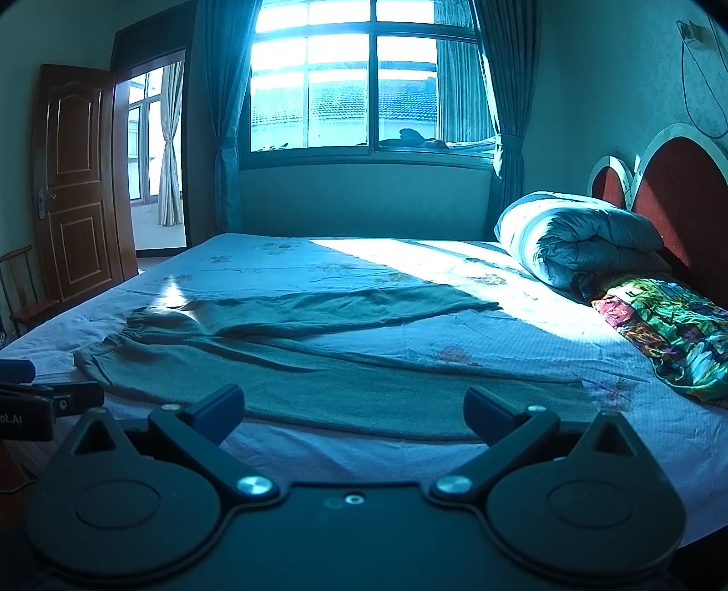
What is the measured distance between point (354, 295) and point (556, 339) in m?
0.47

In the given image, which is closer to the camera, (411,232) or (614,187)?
(614,187)

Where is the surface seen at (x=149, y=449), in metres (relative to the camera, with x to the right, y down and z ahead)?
(-0.056, 0.037, 0.073)

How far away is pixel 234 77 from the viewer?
5.195ft

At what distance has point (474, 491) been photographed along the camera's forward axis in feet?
0.18

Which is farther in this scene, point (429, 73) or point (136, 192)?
point (136, 192)

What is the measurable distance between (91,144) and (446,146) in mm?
2569

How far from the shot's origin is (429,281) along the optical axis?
923 millimetres

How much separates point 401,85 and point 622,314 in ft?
7.02

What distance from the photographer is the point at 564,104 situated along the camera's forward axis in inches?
58.12

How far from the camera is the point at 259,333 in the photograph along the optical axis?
0.61 m

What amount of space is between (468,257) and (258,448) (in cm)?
106.3

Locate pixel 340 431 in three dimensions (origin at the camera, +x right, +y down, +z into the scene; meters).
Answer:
(-0.020, 0.145, 0.391)

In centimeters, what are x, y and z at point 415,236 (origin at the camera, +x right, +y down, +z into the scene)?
(34.5, -44.5, 197.1)

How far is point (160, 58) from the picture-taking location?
5.440 feet

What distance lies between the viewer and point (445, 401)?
44.5 cm

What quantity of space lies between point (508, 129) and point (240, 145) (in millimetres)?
1642

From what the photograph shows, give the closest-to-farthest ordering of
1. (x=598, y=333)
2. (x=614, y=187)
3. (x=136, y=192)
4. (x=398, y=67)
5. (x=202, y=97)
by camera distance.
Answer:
(x=598, y=333)
(x=614, y=187)
(x=202, y=97)
(x=398, y=67)
(x=136, y=192)

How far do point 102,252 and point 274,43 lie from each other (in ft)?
6.36

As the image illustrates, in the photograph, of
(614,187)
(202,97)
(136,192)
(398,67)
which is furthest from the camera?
(136,192)

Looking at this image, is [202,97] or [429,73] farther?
[429,73]

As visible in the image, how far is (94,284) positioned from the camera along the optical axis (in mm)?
1945

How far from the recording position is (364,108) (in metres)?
1.88
